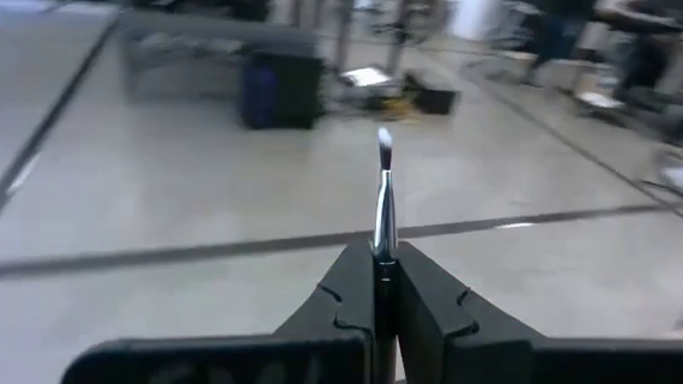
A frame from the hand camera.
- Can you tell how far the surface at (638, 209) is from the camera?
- It's about 231.5 cm away.
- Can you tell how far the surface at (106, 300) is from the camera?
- It's about 126.0 cm away.
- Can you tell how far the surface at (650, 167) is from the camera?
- It's about 288.6 cm away.
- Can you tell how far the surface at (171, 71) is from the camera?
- It's about 292.5 cm away.
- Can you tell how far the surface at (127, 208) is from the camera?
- It's about 163.0 cm away.
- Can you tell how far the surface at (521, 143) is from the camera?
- It's about 288.2 cm away.
